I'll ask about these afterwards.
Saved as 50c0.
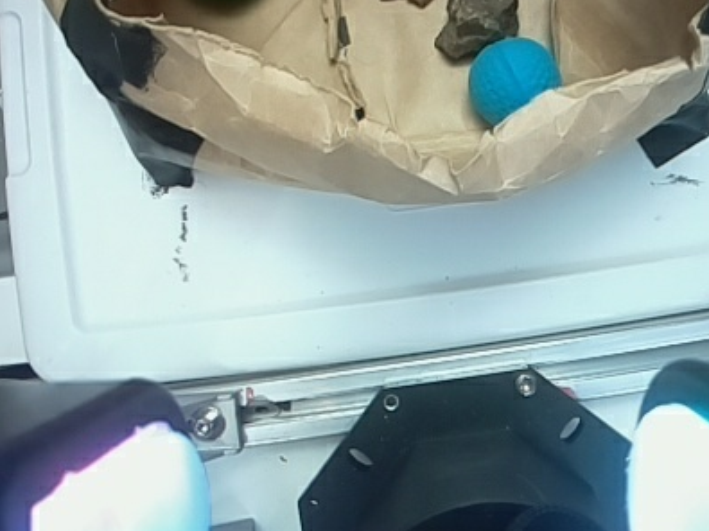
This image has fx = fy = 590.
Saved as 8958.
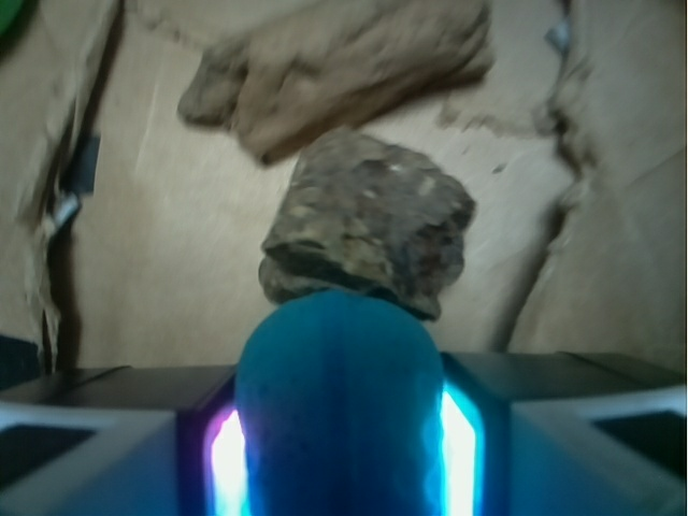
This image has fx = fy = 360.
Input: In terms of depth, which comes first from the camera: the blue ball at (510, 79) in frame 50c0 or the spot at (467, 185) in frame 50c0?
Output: spot at (467, 185) in frame 50c0
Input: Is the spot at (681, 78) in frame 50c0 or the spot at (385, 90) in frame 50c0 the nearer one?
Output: spot at (681, 78) in frame 50c0
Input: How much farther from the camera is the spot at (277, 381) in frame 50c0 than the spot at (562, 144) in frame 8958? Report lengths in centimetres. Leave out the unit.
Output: 21.4
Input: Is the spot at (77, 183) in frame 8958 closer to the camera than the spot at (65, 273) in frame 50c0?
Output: Yes.
